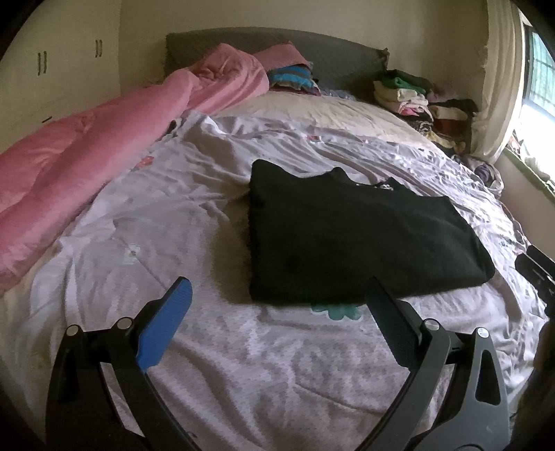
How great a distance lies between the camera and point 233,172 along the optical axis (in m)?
0.378

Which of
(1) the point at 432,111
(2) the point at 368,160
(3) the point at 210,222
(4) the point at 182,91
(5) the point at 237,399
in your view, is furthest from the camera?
(1) the point at 432,111

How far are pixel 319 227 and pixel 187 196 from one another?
0.207 meters

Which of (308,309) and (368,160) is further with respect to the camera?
(368,160)

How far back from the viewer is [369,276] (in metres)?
0.216

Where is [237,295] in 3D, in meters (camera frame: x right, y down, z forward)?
(-0.041, 0.077, 0.207)

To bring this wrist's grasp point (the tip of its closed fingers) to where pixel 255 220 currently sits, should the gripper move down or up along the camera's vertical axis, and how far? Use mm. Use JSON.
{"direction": "up", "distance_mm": 35}

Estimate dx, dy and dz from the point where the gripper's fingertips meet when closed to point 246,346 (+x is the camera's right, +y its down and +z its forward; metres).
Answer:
(-0.027, 0.076, 0.034)

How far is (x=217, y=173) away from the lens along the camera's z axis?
371 mm

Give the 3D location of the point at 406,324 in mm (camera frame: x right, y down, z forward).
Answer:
(51, 41, 66)

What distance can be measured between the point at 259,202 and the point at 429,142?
1.151m

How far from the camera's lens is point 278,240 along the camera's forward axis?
0.782 ft

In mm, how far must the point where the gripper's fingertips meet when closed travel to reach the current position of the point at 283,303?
88

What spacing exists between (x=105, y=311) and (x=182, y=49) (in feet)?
7.247

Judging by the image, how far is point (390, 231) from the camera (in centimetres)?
28.1

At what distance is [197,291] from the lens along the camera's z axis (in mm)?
203

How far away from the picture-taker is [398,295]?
21.0cm

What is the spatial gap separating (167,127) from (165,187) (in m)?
0.285

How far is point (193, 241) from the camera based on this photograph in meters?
0.253

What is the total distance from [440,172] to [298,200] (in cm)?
58.7

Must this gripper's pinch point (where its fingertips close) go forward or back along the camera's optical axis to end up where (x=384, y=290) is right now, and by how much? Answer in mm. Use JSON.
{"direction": "back", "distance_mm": 40}

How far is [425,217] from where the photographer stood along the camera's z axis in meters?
0.315

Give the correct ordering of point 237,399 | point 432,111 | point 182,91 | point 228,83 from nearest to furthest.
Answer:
point 237,399, point 182,91, point 228,83, point 432,111

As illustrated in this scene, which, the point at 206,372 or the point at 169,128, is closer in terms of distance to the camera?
the point at 206,372

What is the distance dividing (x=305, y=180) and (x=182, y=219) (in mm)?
204

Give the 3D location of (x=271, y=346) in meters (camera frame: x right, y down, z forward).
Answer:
(-0.005, 0.113, 0.168)
